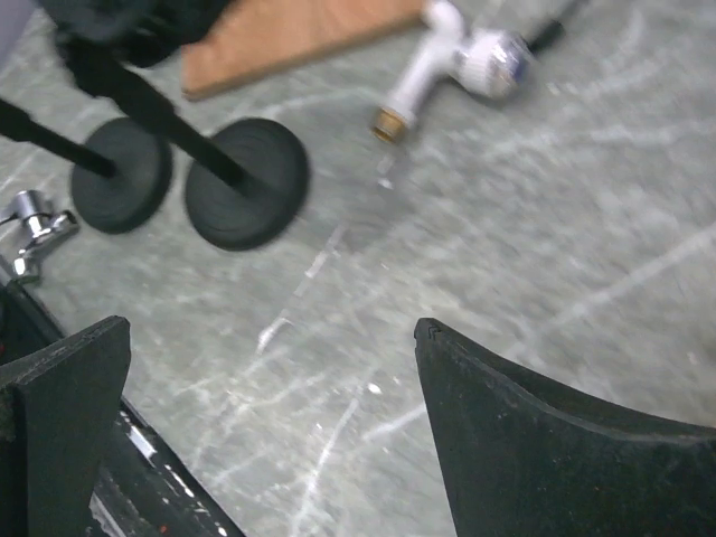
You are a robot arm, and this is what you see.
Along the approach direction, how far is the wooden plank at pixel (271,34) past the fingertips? 33cm
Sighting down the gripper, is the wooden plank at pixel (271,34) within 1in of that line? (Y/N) N
